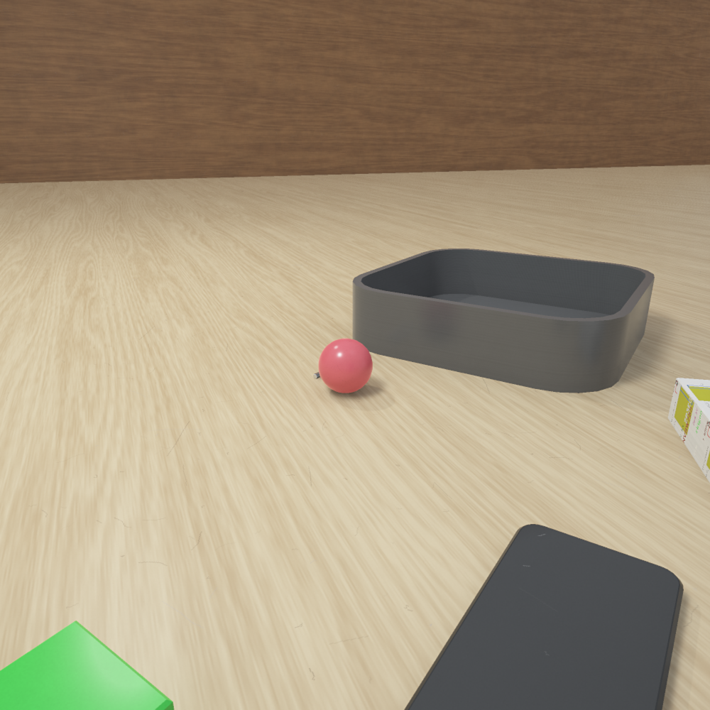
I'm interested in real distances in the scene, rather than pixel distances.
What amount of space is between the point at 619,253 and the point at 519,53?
8.484ft

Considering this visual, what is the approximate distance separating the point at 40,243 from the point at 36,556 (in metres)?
0.92

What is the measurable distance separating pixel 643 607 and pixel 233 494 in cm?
19.4

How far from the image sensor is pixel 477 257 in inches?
26.09

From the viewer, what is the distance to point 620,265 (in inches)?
22.99

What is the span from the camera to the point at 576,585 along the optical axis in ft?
0.76

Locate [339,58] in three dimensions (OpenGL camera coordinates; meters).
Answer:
(-0.071, 1.380, -2.704)

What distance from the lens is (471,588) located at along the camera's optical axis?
0.793 feet

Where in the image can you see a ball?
(345,366)

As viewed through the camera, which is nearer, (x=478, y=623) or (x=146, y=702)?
(x=146, y=702)

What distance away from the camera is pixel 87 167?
244.6cm

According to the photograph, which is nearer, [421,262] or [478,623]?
[478,623]

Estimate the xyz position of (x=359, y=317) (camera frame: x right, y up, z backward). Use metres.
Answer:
(0.004, 0.033, -0.509)

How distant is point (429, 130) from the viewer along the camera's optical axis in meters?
2.99

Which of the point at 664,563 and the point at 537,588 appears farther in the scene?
the point at 664,563

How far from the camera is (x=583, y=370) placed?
42.0 centimetres

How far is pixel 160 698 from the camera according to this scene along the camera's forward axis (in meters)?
0.15

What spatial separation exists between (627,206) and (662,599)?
1557 millimetres
